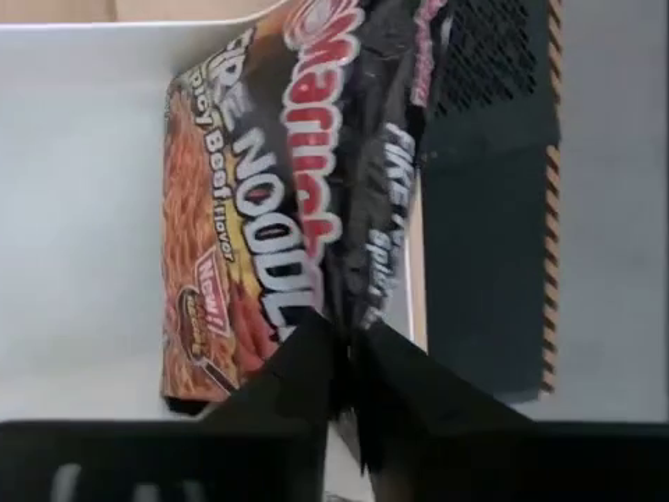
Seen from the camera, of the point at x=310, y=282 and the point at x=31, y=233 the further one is the point at x=31, y=233.
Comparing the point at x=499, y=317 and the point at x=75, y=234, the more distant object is the point at x=499, y=317.
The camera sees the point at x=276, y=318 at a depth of 105 millimetres.
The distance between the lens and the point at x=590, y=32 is 1199 millimetres.
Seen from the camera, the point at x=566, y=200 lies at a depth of 1224 millimetres.
